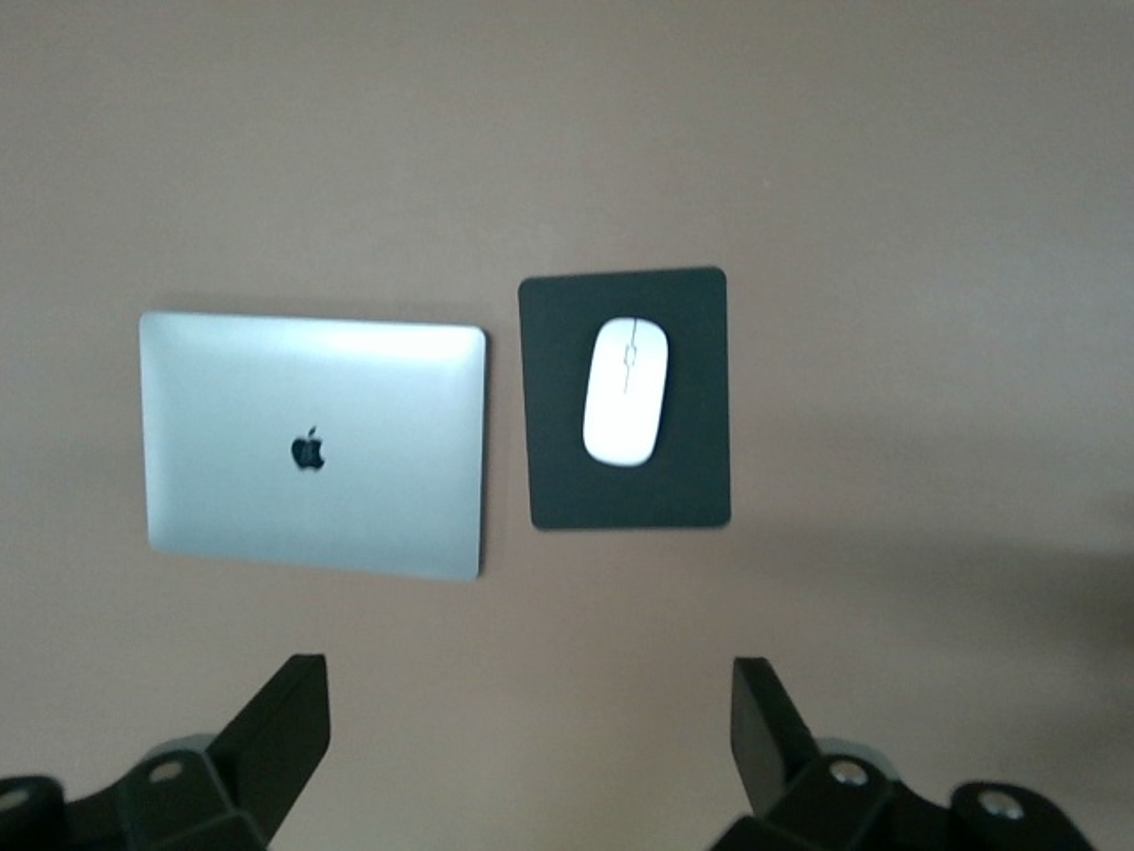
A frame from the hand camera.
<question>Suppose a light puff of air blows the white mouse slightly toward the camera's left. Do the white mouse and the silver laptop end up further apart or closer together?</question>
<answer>Closer together.</answer>
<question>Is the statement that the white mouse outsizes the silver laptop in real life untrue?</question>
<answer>Yes.</answer>
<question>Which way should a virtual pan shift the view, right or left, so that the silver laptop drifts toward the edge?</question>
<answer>Right.</answer>
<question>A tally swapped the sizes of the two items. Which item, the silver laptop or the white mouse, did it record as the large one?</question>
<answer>The white mouse.</answer>
